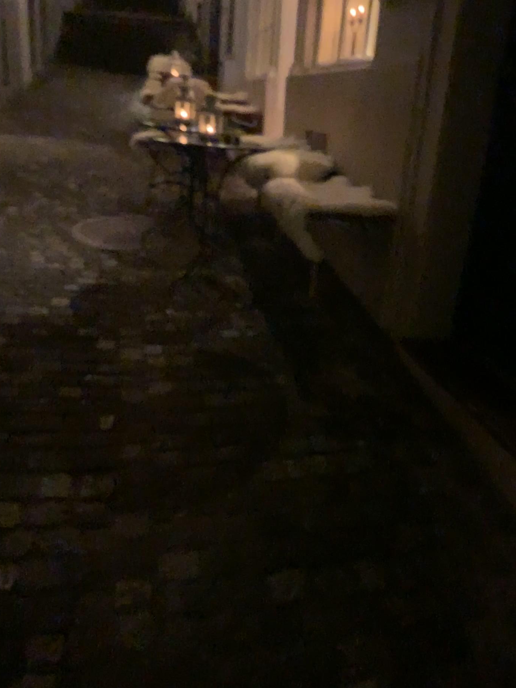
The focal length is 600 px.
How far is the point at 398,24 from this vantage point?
2538 millimetres

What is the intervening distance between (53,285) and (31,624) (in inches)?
80.6

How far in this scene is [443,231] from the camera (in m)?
2.41

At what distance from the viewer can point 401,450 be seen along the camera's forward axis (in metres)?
2.00

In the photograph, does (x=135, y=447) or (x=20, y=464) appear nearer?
(x=20, y=464)

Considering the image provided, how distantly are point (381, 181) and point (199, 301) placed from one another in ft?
3.47

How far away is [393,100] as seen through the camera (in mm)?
2601

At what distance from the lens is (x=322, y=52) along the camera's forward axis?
440 centimetres

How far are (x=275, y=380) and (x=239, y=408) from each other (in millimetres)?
242

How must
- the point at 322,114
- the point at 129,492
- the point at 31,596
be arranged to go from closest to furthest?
the point at 31,596 → the point at 129,492 → the point at 322,114

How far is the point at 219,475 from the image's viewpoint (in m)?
1.89

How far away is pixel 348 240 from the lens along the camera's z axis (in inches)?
126

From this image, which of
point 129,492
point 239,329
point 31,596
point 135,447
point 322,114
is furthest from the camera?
point 322,114

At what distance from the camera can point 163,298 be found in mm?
3068

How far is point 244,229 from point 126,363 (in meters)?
1.95

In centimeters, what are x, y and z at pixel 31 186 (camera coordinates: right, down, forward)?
(-168, -116, 445)

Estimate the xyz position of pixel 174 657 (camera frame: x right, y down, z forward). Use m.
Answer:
(-0.18, 0.69, 1.33)

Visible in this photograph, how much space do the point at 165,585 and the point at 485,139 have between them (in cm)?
194

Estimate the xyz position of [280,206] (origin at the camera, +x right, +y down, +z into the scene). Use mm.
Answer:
(111, -662, 2903)

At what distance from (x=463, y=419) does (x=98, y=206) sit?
3189mm

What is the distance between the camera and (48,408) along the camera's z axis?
83.6 inches

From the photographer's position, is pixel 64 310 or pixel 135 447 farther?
pixel 64 310

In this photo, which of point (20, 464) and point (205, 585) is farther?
point (20, 464)
